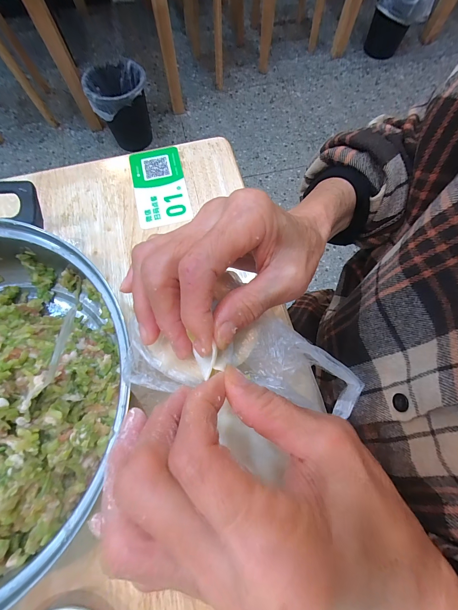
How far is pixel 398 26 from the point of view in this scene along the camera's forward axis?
1.340 metres

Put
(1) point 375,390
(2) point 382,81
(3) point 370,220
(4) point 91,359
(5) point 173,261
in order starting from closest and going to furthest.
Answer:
(5) point 173,261
(4) point 91,359
(1) point 375,390
(3) point 370,220
(2) point 382,81

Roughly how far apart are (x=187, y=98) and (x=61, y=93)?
0.670 m

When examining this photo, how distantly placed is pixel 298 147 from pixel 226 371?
1.474 m

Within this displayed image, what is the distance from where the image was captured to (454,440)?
7.04 inches

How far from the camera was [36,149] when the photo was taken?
1.308 m

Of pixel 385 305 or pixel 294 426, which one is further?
pixel 385 305

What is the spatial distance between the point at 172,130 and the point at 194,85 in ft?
1.212

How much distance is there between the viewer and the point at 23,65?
4.219 feet

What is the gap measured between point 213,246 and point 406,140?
268 mm

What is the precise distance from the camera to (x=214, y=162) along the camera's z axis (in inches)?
12.82

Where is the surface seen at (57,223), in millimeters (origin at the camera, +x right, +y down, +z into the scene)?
(-194, -93, 301)

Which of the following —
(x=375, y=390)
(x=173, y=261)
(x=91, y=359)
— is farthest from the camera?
(x=375, y=390)

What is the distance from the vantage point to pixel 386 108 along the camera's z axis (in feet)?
4.639

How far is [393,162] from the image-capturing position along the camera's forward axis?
253 mm

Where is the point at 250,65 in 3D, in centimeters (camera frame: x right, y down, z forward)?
(12.4, -138.8, 154.1)

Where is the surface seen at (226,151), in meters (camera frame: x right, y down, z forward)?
(-0.003, -0.192, 0.331)

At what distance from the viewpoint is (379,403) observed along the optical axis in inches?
9.45

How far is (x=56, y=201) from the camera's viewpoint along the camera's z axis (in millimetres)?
308

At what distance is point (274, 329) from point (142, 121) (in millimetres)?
1529

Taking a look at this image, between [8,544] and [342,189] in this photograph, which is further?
[342,189]

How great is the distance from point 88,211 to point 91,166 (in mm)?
68

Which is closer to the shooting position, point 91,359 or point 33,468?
point 33,468
